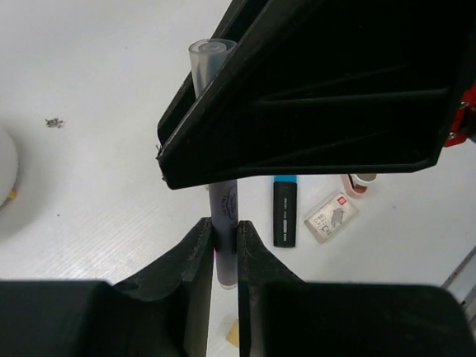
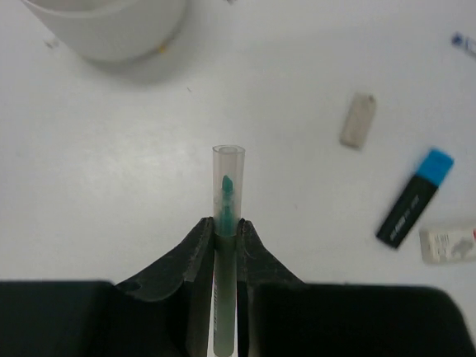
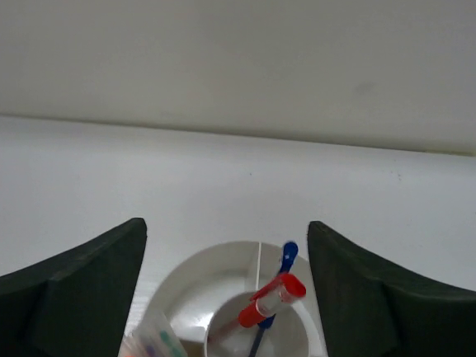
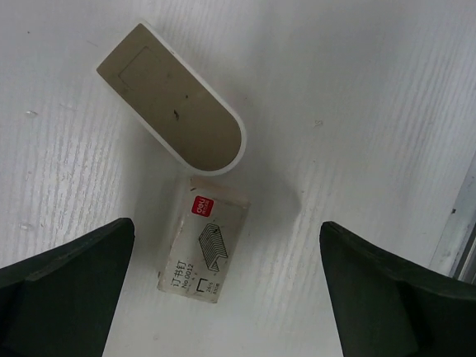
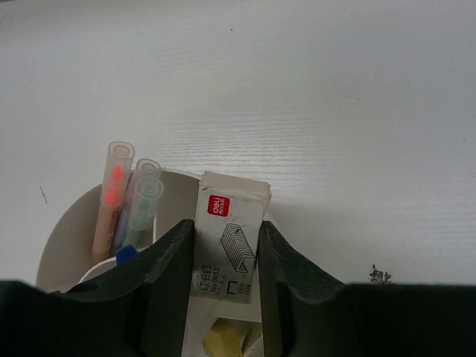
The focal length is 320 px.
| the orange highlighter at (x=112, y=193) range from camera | 0.177 metres |
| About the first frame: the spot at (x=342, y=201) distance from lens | 0.359 metres |
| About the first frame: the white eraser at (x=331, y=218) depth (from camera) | 0.351 metres |
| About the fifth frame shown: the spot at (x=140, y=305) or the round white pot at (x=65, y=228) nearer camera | the spot at (x=140, y=305) |
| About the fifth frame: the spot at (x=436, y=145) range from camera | 0.227 metres |
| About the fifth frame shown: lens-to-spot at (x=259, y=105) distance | 0.254 metres |
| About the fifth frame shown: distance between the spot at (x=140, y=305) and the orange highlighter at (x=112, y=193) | 0.122 metres |
